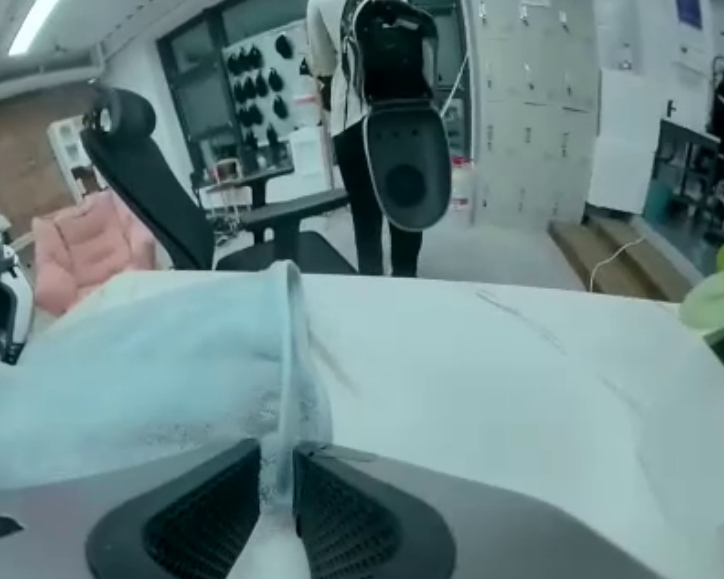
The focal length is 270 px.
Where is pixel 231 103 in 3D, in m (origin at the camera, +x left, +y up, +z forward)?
(1.427, 2.318, 2.760)

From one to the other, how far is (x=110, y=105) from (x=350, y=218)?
88.30 inches

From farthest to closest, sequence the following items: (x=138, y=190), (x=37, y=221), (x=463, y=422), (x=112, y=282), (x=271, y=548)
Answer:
(x=37, y=221), (x=138, y=190), (x=112, y=282), (x=463, y=422), (x=271, y=548)

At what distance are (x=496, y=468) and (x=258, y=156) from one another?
371.8 centimetres

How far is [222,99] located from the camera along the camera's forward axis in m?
2.735

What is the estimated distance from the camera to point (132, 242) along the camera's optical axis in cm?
106.1

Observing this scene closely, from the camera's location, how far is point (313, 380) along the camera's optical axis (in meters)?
0.152

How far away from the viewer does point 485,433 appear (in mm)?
128

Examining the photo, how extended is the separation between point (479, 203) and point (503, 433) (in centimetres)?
244.4

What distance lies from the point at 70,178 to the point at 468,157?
4369mm

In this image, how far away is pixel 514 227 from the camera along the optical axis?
2288 millimetres

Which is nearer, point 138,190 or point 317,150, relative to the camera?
point 138,190

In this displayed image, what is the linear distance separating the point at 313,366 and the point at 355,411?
0.130ft

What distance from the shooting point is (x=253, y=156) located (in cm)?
313.1

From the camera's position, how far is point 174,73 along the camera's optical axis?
2.559 metres

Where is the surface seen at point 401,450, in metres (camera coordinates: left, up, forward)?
(-0.022, -0.075, 0.122)

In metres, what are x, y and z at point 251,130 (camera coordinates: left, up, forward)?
(1.243, 1.997, 2.970)

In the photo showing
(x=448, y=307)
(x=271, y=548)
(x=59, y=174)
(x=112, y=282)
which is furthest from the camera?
(x=59, y=174)

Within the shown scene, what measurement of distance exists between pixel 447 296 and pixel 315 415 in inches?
5.41

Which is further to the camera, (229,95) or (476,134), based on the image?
(229,95)

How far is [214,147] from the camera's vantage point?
3.101m

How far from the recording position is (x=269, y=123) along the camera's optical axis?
2899 millimetres

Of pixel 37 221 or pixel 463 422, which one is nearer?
pixel 463 422
